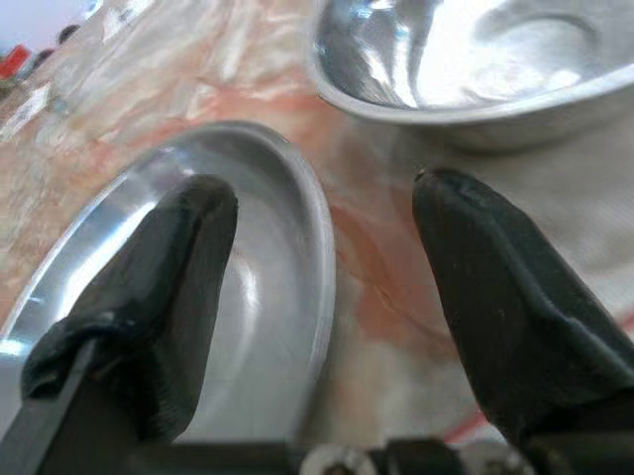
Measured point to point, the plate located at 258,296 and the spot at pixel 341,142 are 2.9 inches apart.
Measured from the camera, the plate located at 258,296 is 6.0 inches away.
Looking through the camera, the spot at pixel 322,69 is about 5.1 inches away.
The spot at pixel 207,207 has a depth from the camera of 3.0 inches.
